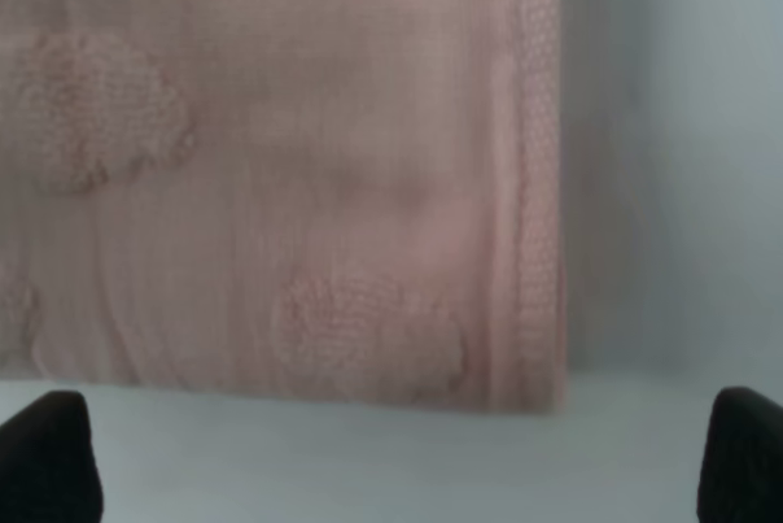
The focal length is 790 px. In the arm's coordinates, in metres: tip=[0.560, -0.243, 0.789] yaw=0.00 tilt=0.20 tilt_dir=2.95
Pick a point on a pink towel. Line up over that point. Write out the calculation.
Pink towel: at (257, 147)
Where the gripper would land: (415, 301)
Gap right in the picture: about -0.034 m
Gap up in the picture: about 0.027 m
Picture right, in the arm's axes = (cos(yaw), sin(yaw)) = (cos(0.00), sin(0.00)) = (1.000, 0.000)
Picture up, in the arm's axes = (-sin(yaw), cos(yaw)) = (0.000, 1.000)
Move = gap right * picture right + gap up * picture up = -0.034 * (1.000, 0.000) + 0.027 * (0.000, 1.000) = (-0.034, 0.027) m
New position = tip + move = (0.560, -0.243) + (-0.034, 0.027) = (0.526, -0.216) m
Distance to move = sqrt((-0.034)^2 + 0.027^2) = 0.043 m
Lined up to begin with (within 0.02 m)? 0.043 >= 0.02, so no
